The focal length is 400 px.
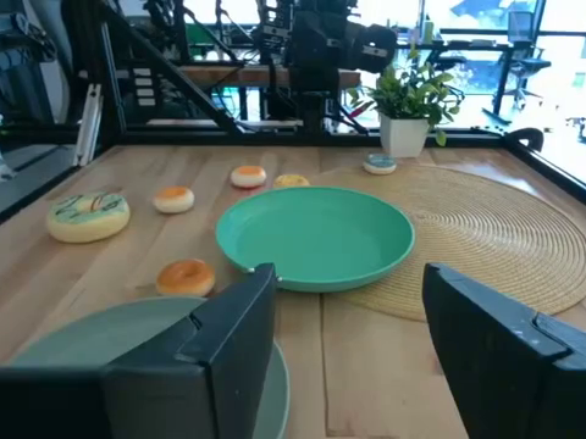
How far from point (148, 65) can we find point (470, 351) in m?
0.805

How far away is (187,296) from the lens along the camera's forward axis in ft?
1.057

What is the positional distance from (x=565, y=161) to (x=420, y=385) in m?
3.725

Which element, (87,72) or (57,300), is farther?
(87,72)

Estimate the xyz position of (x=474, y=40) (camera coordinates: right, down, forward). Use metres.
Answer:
(1.931, -1.905, 4.092)

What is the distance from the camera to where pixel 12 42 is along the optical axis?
700mm

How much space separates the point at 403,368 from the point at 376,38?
1.458 ft

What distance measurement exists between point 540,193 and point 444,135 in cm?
19.5

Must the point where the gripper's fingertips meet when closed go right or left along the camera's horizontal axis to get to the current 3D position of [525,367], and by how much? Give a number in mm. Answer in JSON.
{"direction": "right", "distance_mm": 20}

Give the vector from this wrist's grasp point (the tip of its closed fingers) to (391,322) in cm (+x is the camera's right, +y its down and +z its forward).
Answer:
(6.2, 6.5, 21.0)

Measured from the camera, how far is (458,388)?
0.280 ft

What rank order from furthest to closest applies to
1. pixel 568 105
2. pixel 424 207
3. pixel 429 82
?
pixel 568 105
pixel 429 82
pixel 424 207

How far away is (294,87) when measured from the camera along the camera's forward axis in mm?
683

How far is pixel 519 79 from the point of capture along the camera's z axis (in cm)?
421.1

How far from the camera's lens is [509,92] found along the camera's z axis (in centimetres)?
434.2

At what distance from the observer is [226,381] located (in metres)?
0.065

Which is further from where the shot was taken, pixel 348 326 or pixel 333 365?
pixel 348 326

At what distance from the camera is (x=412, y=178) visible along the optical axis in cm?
58.9

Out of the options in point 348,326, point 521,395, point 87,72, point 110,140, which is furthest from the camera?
point 110,140

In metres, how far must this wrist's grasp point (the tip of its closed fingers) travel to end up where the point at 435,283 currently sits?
0.021

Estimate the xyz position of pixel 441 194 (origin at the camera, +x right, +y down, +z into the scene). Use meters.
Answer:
(0.203, -0.034, 0.533)

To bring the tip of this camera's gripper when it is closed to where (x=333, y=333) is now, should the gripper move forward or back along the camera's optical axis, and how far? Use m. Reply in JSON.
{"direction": "forward", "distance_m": 0.201}

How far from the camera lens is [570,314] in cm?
31.9

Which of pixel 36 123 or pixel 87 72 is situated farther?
pixel 36 123

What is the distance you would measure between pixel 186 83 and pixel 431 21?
4.044 meters

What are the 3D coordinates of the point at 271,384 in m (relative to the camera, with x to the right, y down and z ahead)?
(-0.013, 0.106, 0.255)

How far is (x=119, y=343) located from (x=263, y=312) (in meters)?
0.256
